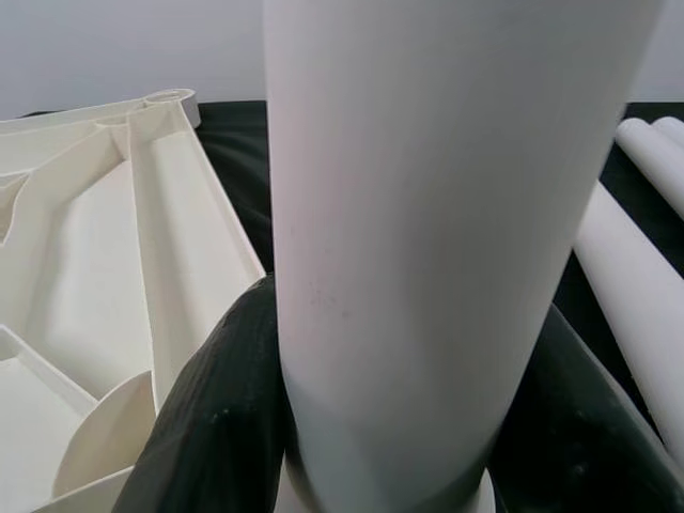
> Which one's nearer, the spot at column 75, row 115 or the spot at column 32, row 300?
Options: the spot at column 75, row 115 | the spot at column 32, row 300
the spot at column 32, row 300
> which one is more distant the spot at column 607, row 319 or the spot at column 323, row 492
Options: the spot at column 323, row 492 | the spot at column 607, row 319
the spot at column 607, row 319
> camera distance: the spot at column 133, row 106 less than the spot at column 398, row 315?
Options: Yes | No
No
> Is the spot at column 350, row 358 in excess of 3 cm from the lens?
Options: No | Yes
Yes
